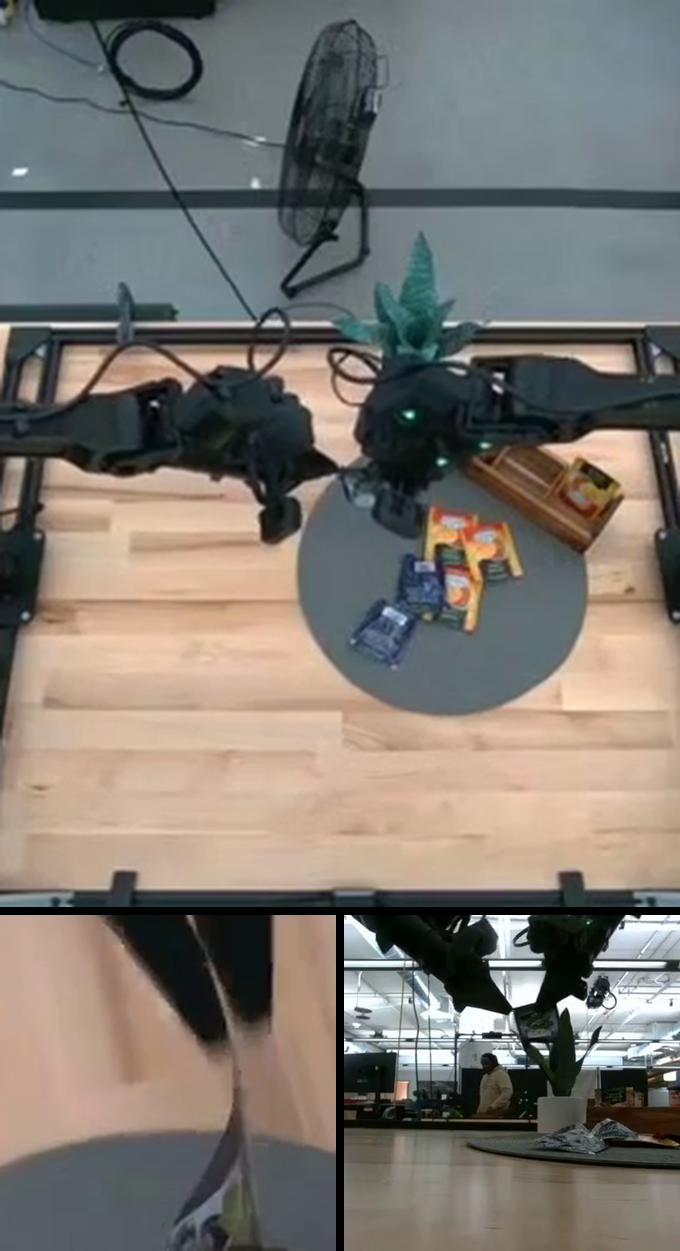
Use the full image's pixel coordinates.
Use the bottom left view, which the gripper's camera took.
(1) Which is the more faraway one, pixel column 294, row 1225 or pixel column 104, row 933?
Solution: pixel column 104, row 933
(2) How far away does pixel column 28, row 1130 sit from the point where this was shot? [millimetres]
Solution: 316
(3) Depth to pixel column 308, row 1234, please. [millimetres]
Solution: 289
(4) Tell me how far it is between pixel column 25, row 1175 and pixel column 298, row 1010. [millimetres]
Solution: 138
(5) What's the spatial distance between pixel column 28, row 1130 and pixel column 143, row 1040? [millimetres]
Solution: 64
